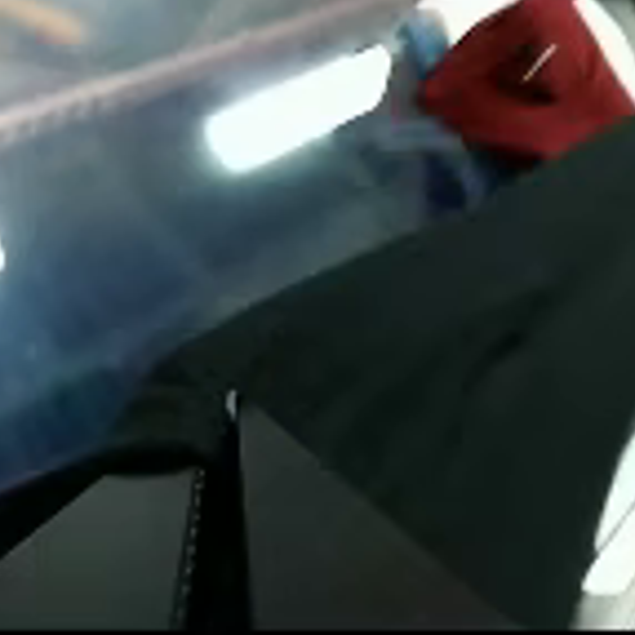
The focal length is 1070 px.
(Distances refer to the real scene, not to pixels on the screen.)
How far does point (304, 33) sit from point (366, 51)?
6.5 cm

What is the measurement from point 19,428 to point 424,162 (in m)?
0.441

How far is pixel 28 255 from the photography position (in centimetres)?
61.6

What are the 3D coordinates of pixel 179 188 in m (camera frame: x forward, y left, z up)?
(0.709, 0.092, 0.087)

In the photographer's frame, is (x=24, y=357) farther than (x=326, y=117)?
No

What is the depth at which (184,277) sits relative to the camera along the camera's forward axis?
68.7 cm

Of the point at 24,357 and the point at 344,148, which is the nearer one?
the point at 24,357

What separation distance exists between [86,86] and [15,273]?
150 mm

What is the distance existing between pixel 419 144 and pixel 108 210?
0.323 meters

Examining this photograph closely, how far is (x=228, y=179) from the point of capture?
2.430ft

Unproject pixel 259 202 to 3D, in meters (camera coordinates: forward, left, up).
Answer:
(0.753, 0.041, 0.082)

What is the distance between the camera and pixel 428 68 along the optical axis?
92.6 centimetres

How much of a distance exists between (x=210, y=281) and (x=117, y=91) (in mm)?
143

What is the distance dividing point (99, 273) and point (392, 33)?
40.6 centimetres

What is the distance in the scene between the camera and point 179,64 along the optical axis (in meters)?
0.747

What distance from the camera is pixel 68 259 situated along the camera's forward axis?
63.4cm

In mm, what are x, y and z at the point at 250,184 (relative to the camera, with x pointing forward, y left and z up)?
(753, 47, 94)

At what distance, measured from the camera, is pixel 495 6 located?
1.018 metres

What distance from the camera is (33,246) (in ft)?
2.034

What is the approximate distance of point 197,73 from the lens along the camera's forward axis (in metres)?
0.755
